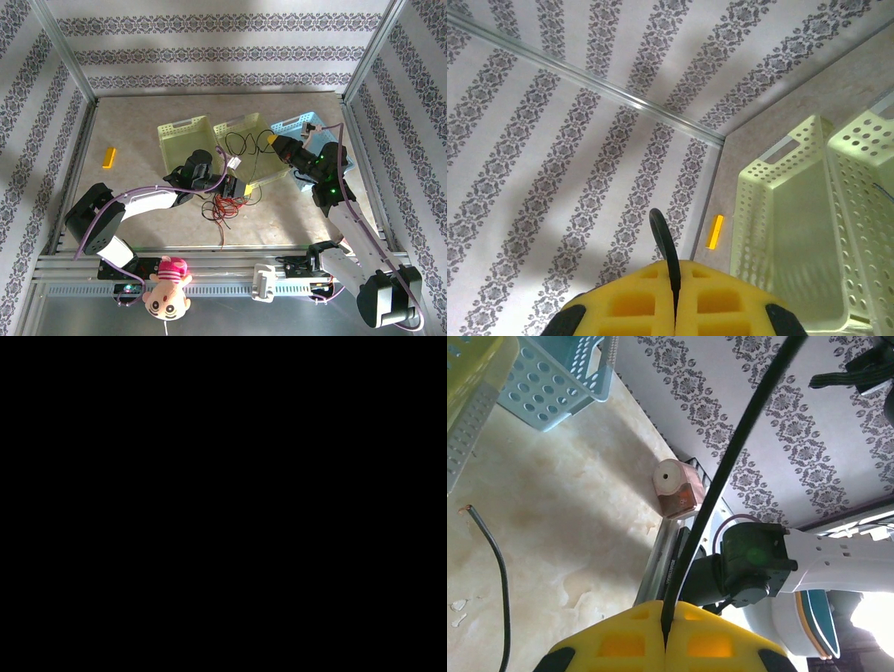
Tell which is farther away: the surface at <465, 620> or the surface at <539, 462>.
The surface at <539, 462> is further.
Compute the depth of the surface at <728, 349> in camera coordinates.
That's 51.2 cm.
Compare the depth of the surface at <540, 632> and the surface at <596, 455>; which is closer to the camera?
Closer: the surface at <540, 632>
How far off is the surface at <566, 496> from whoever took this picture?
Around 30.3 cm.
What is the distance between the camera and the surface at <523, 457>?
About 27.8 cm from the camera.
